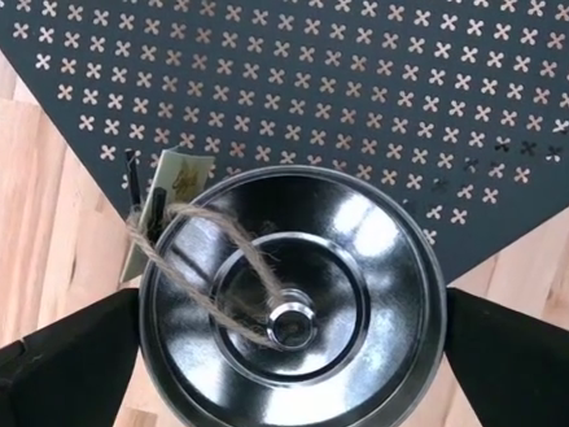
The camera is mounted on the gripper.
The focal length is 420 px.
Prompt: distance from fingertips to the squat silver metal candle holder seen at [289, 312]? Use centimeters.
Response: 1.6 centimeters.

